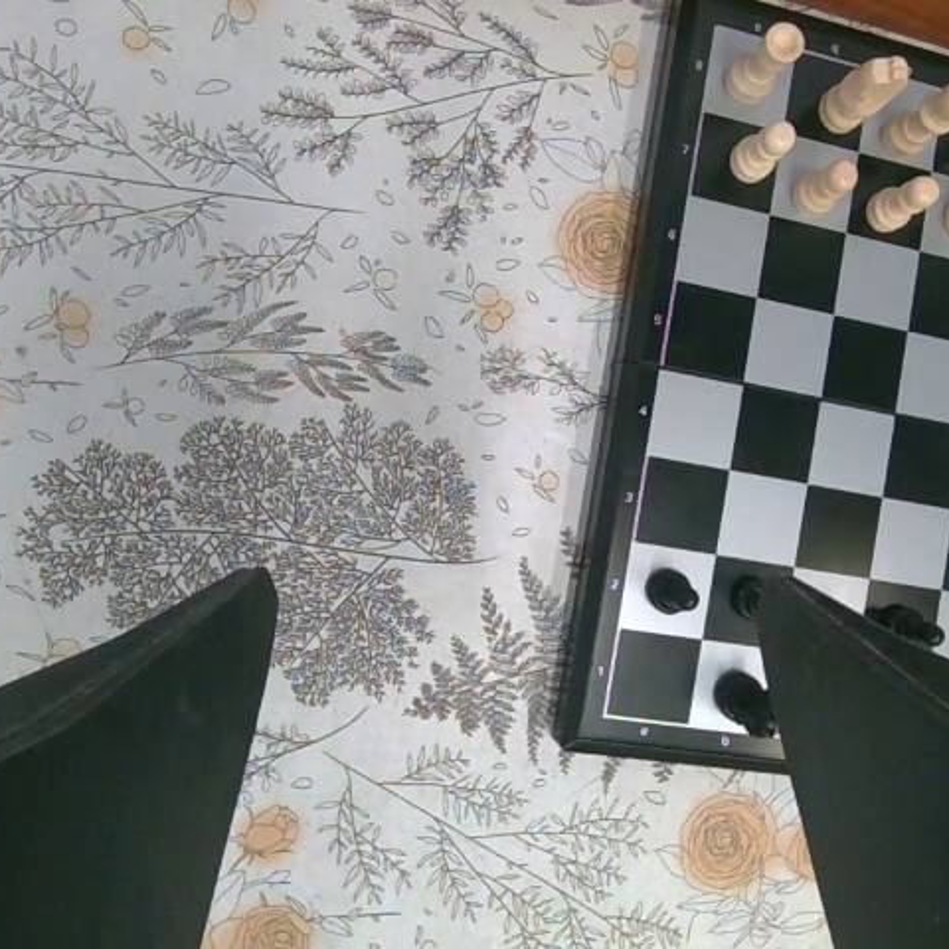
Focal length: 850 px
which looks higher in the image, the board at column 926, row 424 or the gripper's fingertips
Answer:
The board at column 926, row 424.
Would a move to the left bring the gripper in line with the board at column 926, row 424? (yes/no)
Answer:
no
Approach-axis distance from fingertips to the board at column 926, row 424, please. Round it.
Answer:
About 15 centimeters.
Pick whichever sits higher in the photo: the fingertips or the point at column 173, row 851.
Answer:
The fingertips.
